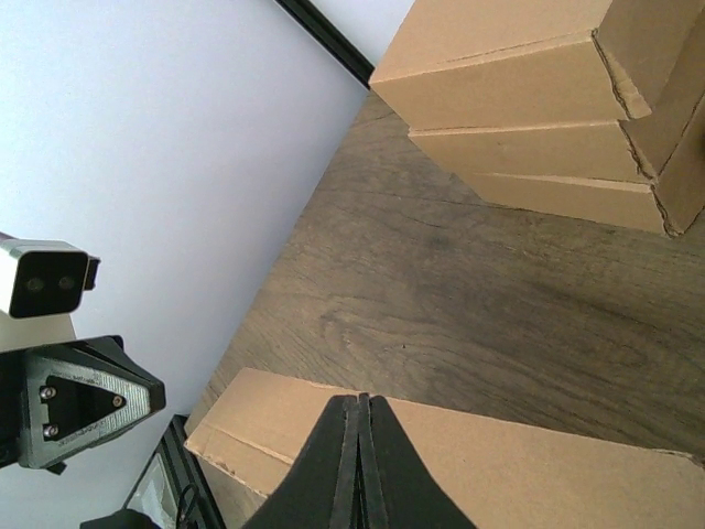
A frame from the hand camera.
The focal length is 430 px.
(1) Check which of the point at (284, 353) and the point at (420, 375) is farther from the camera. Answer in JSON.
Solution: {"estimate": "point at (284, 353)"}
(2) what depth is the point at (599, 175) at
Use centimeters. Answer in JSON.
Solution: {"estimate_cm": 29.4}
(3) Which one is closer up, the point at (514, 293) or the point at (553, 401)? Answer in JSON.
Solution: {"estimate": "point at (553, 401)"}
